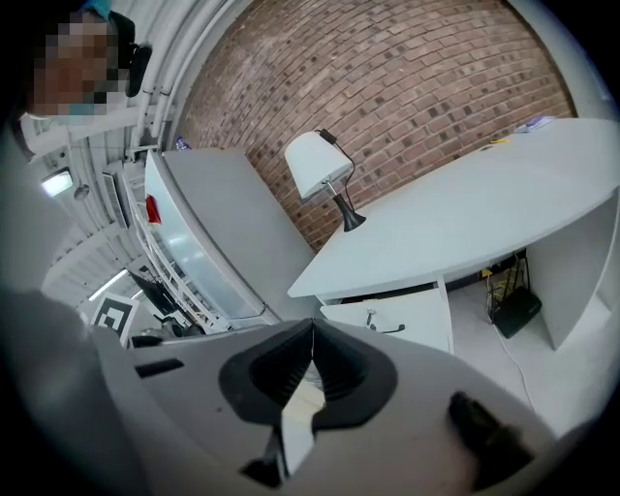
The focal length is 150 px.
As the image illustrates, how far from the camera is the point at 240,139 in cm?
84.5

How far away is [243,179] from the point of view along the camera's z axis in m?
0.751

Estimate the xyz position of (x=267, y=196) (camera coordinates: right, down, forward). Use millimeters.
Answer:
(-275, -311, 857)

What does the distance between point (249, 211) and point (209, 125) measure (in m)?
1.004

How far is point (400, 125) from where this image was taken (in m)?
0.512

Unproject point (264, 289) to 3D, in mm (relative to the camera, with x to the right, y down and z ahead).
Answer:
(-205, 183, 603)

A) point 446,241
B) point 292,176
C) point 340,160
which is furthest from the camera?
point 292,176

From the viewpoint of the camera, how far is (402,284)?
27.1 cm

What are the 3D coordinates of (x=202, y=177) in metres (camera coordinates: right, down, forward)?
(-0.507, -0.319, 0.551)

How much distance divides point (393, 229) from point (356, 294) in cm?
19.2

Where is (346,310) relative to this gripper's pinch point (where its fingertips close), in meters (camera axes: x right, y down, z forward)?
(0.095, 0.114, 0.254)

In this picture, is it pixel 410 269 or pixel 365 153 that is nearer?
pixel 410 269

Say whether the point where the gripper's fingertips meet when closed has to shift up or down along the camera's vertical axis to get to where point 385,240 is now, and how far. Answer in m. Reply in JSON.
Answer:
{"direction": "up", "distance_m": 0.067}

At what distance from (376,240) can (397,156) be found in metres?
0.548

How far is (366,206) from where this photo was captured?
72.7 centimetres

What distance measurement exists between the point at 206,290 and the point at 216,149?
79.1 cm

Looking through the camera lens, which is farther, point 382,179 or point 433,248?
point 382,179

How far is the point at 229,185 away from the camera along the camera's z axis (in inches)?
25.89

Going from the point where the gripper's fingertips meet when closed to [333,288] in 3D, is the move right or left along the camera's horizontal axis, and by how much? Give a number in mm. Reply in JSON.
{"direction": "right", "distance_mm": 50}

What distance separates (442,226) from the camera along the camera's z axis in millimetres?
227

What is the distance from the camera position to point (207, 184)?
1.848ft

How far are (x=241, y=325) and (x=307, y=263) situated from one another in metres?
0.528

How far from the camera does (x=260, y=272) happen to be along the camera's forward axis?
61.7 cm

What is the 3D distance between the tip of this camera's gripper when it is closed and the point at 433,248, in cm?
23.0

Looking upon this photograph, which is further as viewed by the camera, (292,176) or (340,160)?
(292,176)

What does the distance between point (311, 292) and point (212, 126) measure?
1464mm

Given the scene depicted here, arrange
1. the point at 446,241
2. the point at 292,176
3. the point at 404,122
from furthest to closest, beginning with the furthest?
the point at 292,176 → the point at 404,122 → the point at 446,241
